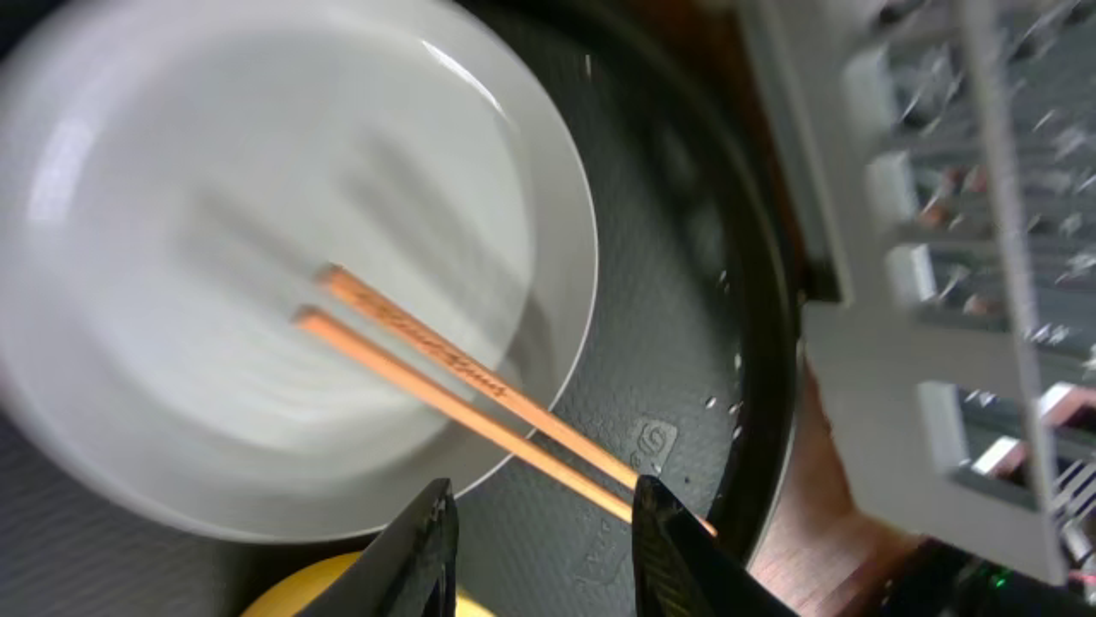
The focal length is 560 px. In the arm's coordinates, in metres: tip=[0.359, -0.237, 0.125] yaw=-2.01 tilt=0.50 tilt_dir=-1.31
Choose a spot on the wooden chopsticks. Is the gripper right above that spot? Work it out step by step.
Wooden chopsticks: pixel (459, 365)
Where the gripper would land: (434, 374)
Error right in the image ≈ 0.008 m
Error up in the image ≈ 0.002 m
Image right, in the arm's axes = (cos(yaw), sin(yaw)) = (cos(-2.01), sin(-2.01)) = (-0.425, -0.905)
Image up, in the arm's axes = (-sin(yaw), cos(yaw)) = (0.905, -0.425)
Move = error right · image right + error up · image up = 0.008 · (-0.425, -0.905) + 0.002 · (0.905, -0.425) = (-0.002, -0.008) m
Target = tip + move = (0.359, -0.237) + (-0.002, -0.008) = (0.357, -0.245) m
Length of the move = √((-0.002)² + (-0.008)²) = 0.008 m
Lined up (within 0.02 m)? 0.008 < 0.02, so yes
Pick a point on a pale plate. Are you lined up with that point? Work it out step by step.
Pale plate: pixel (208, 257)
Where the gripper would land: (434, 374)
Error right in the image ≈ -0.067 m
Error up in the image ≈ 0.037 m
Image right, in the arm's axes = (cos(yaw), sin(yaw)) = (cos(-2.01), sin(-2.01)) = (-0.425, -0.905)
Image up, in the arm's axes = (-sin(yaw), cos(yaw)) = (0.905, -0.425)
Move = error right · image right + error up · image up = -0.067 · (-0.425, -0.905) + 0.037 · (0.905, -0.425) = (0.062, 0.045) m
Target = tip + move = (0.359, -0.237) + (0.062, 0.045) = (0.421, -0.192) m
Length of the move = √(0.062² + 0.045²) = 0.077 m
Lined up (within 0.02 m)? 0.077 ≥ 0.02, so no
